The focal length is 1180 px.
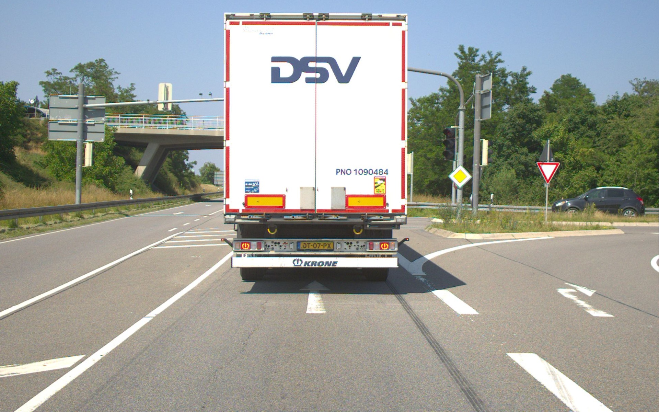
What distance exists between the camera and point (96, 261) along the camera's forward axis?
73.6 ft

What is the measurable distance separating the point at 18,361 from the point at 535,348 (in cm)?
466

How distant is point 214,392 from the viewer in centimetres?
849

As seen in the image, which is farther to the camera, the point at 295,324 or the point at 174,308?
the point at 174,308

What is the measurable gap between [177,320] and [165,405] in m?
4.93

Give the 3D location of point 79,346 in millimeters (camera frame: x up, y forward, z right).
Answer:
(-1319, 10821, -2283)

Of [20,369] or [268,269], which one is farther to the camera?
[268,269]

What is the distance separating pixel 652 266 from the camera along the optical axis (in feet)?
78.7

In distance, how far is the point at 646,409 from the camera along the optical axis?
8001mm

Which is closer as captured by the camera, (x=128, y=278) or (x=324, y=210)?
(x=324, y=210)

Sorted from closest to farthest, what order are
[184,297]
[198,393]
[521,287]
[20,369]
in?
[198,393] → [20,369] → [184,297] → [521,287]

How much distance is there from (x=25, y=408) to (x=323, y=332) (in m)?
4.69

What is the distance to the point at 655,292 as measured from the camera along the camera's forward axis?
57.0 feet

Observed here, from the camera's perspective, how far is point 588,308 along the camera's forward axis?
581 inches

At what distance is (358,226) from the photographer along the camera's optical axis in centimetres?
1976

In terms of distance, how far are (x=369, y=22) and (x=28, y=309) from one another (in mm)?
6001

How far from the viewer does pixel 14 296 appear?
15457 mm

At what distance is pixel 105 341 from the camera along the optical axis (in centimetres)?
1102

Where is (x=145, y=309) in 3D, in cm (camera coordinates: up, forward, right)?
(-127, 1400, -216)

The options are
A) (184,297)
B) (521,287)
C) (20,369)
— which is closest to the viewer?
(20,369)

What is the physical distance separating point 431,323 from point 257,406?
524 cm

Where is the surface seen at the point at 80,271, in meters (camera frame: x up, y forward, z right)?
(-1.17, 19.72, -4.14)

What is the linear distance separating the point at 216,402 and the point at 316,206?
27.0 ft
